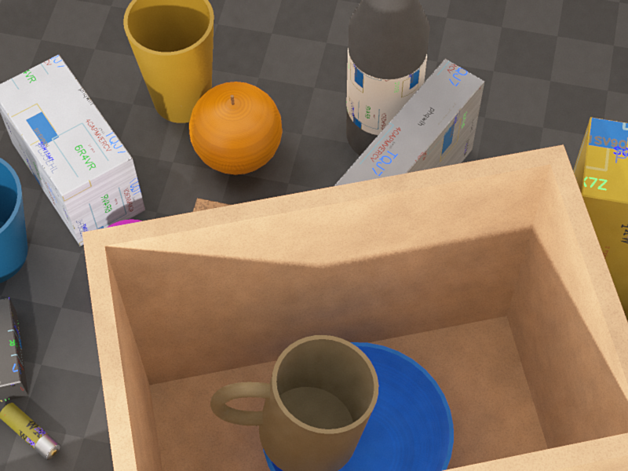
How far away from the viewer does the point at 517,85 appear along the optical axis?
1.075 m

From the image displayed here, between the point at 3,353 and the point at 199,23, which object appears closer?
the point at 3,353

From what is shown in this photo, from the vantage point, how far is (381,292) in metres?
0.886

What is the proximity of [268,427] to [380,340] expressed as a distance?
15.2 centimetres

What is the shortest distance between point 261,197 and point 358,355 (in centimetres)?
23.5

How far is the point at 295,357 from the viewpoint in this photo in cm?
84.1

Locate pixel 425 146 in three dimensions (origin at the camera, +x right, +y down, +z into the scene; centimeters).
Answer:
(8.2, -6.6, 93.1)

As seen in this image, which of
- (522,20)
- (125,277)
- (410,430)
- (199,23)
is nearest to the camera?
(125,277)

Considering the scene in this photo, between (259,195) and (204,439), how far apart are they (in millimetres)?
212

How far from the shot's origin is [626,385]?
0.708 m

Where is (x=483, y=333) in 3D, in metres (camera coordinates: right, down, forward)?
(0.129, 0.074, 0.960)

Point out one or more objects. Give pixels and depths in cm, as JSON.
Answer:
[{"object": "cup", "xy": [177, 69], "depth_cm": 98.2}, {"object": "box", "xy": [70, 148], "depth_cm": 95.4}]

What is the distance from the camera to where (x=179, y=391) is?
36.99 inches

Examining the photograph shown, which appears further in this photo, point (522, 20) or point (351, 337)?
point (522, 20)

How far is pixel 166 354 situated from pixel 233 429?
0.254 feet

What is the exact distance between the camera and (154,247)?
766 mm

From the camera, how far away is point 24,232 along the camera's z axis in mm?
970

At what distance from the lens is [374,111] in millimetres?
978
